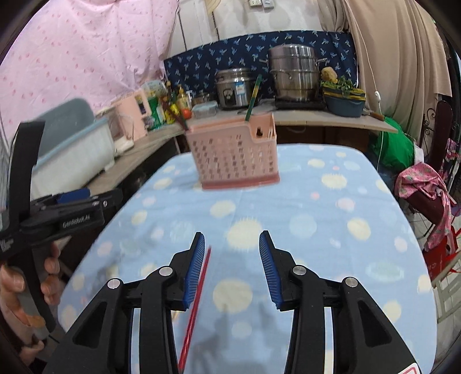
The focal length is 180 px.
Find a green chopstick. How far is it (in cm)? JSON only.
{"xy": [248, 113], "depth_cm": 35.1}
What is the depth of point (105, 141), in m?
0.483
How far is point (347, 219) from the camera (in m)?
0.265
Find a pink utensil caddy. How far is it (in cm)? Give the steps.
Position in the image: (234, 152)
Edge pixels: (193, 158), (276, 146)
Span in pixels = √((276 − 193)² + (158 − 146)²) = 84 px
Actual span ≈ 18.0 cm
Distance = focal length × actual span / span in pixels = 180 × 18.0 / 84 = 38.6 cm
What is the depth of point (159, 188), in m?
0.479
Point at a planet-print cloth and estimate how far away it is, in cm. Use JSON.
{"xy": [332, 212], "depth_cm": 28.8}
